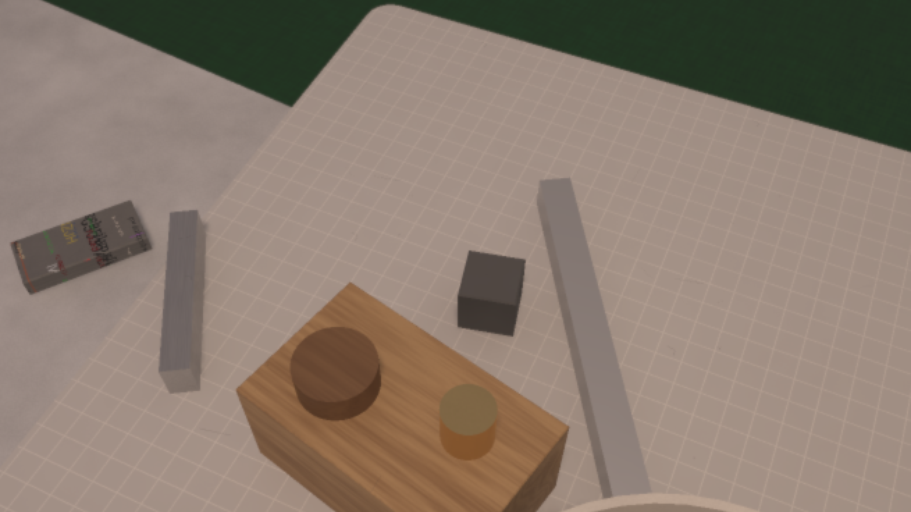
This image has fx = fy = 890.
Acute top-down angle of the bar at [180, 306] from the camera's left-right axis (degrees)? 83 deg.
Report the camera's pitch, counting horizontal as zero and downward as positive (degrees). 51 deg.
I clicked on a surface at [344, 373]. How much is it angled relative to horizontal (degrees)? 0 deg.
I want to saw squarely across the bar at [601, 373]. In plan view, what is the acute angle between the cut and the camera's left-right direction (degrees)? 7 deg.
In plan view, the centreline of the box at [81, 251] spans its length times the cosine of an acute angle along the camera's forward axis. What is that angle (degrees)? 62 deg.
